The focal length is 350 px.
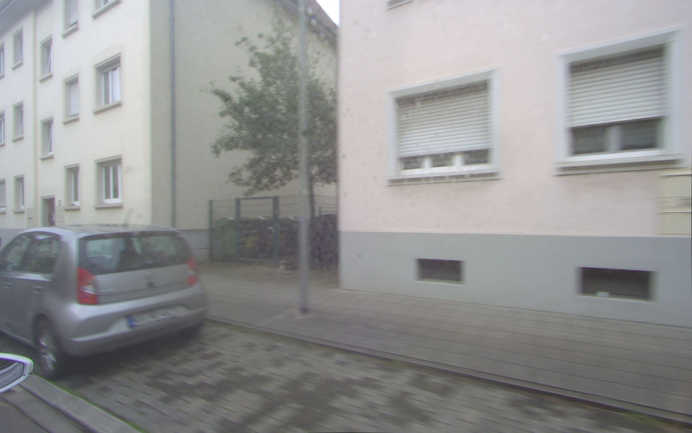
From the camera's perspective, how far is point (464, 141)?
233 inches

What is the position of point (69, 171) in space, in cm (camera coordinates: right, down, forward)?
(-1039, -187, 1328)

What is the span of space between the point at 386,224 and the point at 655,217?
3768mm

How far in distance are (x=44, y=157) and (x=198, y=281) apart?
49.1ft

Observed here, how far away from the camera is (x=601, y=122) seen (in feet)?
16.2

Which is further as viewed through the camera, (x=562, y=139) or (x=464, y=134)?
(x=464, y=134)

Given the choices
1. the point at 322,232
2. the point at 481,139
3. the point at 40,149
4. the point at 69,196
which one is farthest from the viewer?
the point at 40,149

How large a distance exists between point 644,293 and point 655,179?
1.44 meters

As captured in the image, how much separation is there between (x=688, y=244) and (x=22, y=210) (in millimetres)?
21547

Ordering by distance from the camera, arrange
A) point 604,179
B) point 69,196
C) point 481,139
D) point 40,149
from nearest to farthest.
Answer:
point 604,179 → point 481,139 → point 69,196 → point 40,149

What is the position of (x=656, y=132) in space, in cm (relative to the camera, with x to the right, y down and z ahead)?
(410, -116, 468)

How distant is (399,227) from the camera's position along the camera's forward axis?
250 inches

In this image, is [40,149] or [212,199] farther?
[40,149]

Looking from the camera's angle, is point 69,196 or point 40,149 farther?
point 40,149

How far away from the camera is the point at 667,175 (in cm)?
444

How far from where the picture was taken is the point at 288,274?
8.88m

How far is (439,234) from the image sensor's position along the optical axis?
592 cm

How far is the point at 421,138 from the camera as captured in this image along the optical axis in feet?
20.7

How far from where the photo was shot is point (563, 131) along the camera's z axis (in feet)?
16.4

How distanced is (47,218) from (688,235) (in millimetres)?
19454

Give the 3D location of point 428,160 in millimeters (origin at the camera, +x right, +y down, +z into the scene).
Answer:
(1461, -1076, 6287)

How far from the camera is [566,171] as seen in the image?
16.4ft

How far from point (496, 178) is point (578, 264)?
1614 mm
